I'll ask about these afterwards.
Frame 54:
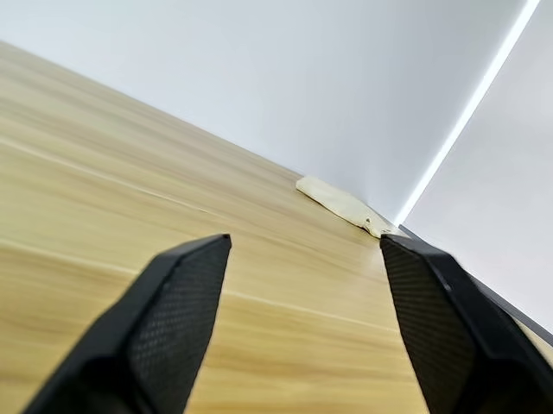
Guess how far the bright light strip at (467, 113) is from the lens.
71.2 centimetres
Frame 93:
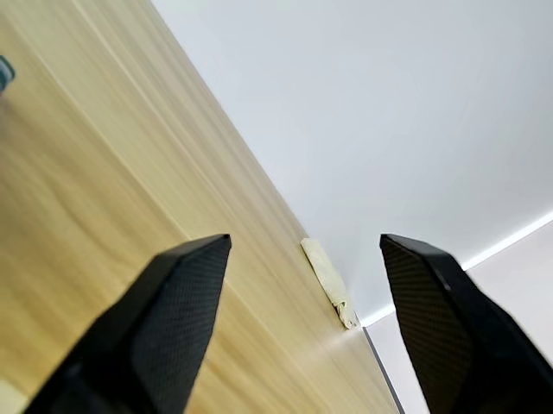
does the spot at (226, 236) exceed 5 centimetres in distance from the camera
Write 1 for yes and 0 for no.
1
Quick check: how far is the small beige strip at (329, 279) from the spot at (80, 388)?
53.9 centimetres
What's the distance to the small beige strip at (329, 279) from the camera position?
55.8 centimetres
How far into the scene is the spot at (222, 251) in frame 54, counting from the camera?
9.4 centimetres
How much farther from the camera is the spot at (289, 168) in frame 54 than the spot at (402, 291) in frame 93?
56.0 centimetres
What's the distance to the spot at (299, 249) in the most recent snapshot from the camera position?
55.2 centimetres
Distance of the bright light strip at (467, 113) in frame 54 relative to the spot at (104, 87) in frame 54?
85.1 centimetres
